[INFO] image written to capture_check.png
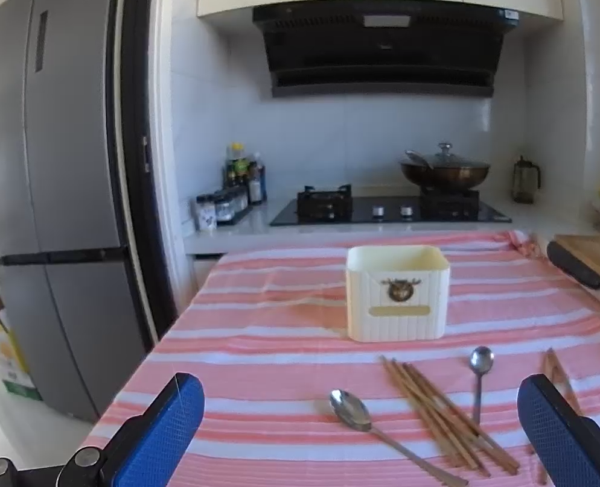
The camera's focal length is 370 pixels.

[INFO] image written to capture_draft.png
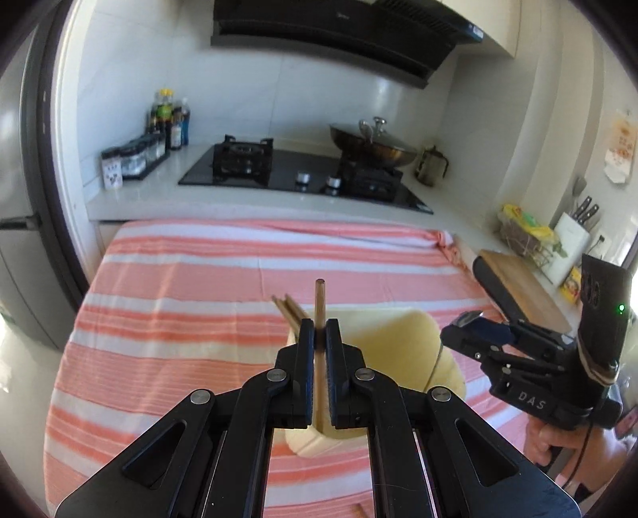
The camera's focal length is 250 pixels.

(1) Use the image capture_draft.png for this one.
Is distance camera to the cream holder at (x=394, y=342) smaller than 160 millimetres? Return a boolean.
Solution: False
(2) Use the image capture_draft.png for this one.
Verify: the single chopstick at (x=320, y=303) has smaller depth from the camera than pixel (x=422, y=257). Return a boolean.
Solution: True
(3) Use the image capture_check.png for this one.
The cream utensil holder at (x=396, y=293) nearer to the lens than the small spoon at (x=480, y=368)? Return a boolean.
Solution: False
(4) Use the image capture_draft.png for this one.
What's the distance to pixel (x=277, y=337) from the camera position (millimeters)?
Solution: Approx. 330 millimetres
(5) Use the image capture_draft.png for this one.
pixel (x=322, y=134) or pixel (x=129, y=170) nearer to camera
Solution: Pixel (x=129, y=170)
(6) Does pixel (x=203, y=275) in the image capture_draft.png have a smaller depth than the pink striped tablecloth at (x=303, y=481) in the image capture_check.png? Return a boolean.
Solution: False
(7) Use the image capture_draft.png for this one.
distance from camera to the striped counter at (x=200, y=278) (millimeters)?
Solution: Approx. 381 millimetres
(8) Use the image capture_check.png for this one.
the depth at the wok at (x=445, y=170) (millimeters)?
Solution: Approx. 1070 millimetres
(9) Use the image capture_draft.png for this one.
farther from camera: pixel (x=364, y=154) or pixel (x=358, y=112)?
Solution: Pixel (x=358, y=112)
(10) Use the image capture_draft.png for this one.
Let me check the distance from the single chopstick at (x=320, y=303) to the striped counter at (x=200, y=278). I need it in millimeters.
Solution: Approx. 315 millimetres
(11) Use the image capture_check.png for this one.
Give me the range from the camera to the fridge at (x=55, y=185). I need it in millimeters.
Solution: Approx. 1031 millimetres
